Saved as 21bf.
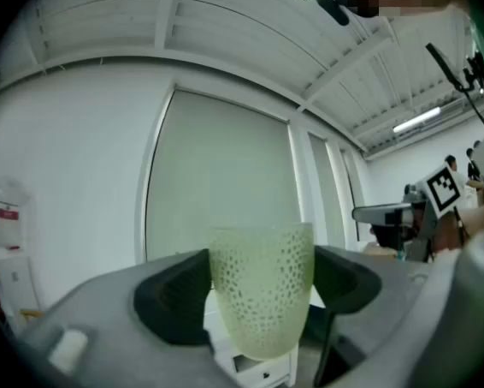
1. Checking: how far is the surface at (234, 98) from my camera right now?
About 1.52 m
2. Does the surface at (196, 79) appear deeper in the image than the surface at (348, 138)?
No
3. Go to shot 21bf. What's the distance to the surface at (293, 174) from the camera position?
About 1.72 m
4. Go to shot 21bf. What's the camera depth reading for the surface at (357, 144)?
About 2.68 m
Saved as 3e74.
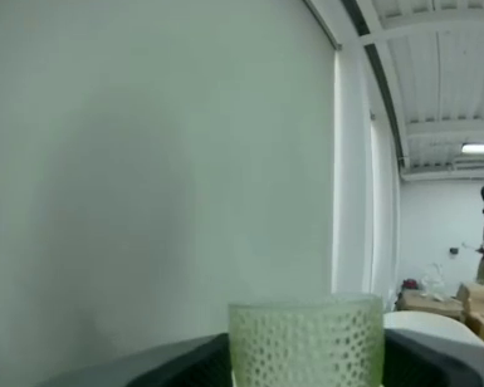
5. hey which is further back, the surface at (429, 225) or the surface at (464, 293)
The surface at (429, 225)
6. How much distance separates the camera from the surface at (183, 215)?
About 0.40 m
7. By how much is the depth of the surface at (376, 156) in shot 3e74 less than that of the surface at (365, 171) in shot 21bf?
0.87 m
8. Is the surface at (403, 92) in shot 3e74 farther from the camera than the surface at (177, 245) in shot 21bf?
Yes
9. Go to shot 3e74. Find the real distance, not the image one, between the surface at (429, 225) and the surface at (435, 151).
About 1.78 m
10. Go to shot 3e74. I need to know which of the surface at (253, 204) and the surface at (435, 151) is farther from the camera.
The surface at (435, 151)
